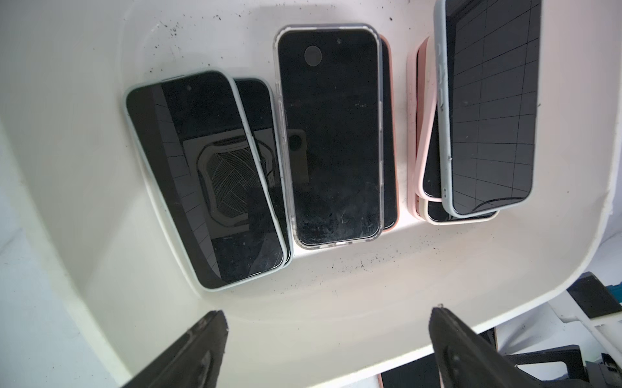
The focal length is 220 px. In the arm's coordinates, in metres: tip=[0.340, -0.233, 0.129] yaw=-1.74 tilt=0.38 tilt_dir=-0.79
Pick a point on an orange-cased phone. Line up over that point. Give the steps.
Orange-cased phone: at (391, 151)
Spot straight below the gripper: (296, 243)
Offset right in the image ≈ 0.080 m
Offset up in the image ≈ 0.067 m
Image right, in the arm's axes = (cos(yaw), sin(yaw)) = (cos(-1.74), sin(-1.74)) = (-0.168, -0.986)
Image up, in the arm's axes = (-sin(yaw), cos(yaw)) = (0.986, -0.168)
Move = offset right × image right + offset up × image up = 0.080 × (-0.168, -0.986) + 0.067 × (0.986, -0.168) = (0.053, -0.090) m
New position = tip + move = (0.340, -0.233) + (0.053, -0.090) = (0.393, -0.323) m
Length of the move = √(0.053² + (-0.090)²) = 0.104 m
Lined up before the move (within 0.02 m)? 0.104 ≥ 0.02, so no
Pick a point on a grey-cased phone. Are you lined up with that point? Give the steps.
Grey-cased phone: at (488, 107)
Spot straight below the gripper: (296, 243)
Offset right in the image ≈ 0.138 m
Offset up in the image ≈ 0.097 m
Image right, in the arm's axes = (cos(yaw), sin(yaw)) = (cos(-1.74), sin(-1.74)) = (-0.168, -0.986)
Image up, in the arm's axes = (-sin(yaw), cos(yaw)) = (0.986, -0.168)
Move = offset right × image right + offset up × image up = 0.138 × (-0.168, -0.986) + 0.097 × (0.986, -0.168) = (0.072, -0.152) m
New position = tip + move = (0.340, -0.233) + (0.072, -0.152) = (0.412, -0.385) m
Length of the move = √(0.072² + (-0.152)²) = 0.168 m
Lined up (within 0.02 m)? 0.168 ≥ 0.02, so no
